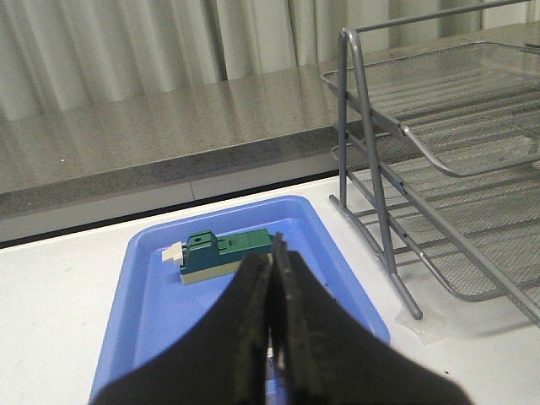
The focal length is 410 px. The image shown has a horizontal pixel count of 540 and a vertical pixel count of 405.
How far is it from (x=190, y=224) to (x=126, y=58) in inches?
31.88

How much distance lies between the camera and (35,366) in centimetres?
43.9

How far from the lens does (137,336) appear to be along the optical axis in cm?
44.8

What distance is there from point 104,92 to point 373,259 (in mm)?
1026

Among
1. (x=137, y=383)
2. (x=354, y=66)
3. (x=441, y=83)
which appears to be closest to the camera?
(x=137, y=383)

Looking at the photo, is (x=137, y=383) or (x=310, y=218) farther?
(x=310, y=218)

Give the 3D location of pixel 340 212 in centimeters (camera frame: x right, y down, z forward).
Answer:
(10.6, 4.3, 62.7)

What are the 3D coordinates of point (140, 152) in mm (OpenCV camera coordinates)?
(-232, -56, 739)

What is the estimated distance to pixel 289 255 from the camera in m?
0.112

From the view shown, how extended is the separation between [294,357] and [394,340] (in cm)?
36.5

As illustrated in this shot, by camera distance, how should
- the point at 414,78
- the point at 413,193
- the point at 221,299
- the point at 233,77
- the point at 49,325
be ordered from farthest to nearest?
1. the point at 233,77
2. the point at 414,78
3. the point at 49,325
4. the point at 413,193
5. the point at 221,299

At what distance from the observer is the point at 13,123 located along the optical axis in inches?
46.60

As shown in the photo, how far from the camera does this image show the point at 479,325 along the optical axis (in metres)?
0.396

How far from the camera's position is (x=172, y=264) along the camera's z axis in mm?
565

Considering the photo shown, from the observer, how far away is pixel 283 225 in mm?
612

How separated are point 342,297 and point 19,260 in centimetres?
51.2

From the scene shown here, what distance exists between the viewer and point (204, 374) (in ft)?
0.208

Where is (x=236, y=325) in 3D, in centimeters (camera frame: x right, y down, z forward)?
(-0.6, 2.7, 7.9)

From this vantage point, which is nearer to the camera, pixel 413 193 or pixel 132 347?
pixel 413 193

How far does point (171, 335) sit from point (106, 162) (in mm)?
382

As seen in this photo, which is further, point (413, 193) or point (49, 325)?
point (49, 325)

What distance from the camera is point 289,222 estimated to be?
2.018 ft

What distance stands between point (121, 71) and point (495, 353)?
116.7 cm
